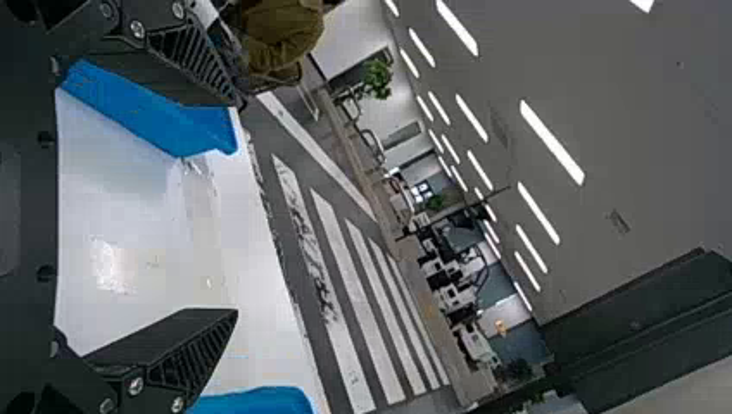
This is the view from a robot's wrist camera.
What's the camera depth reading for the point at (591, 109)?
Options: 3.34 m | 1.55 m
3.34 m
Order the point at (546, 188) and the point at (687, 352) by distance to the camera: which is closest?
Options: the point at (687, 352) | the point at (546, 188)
the point at (687, 352)
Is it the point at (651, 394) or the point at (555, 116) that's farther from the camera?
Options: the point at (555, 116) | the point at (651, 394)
the point at (555, 116)
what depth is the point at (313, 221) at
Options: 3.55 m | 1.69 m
3.55 m
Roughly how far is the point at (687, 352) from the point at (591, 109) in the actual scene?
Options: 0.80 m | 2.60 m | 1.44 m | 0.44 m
2.60 m
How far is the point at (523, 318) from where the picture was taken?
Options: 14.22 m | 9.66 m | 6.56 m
9.66 m
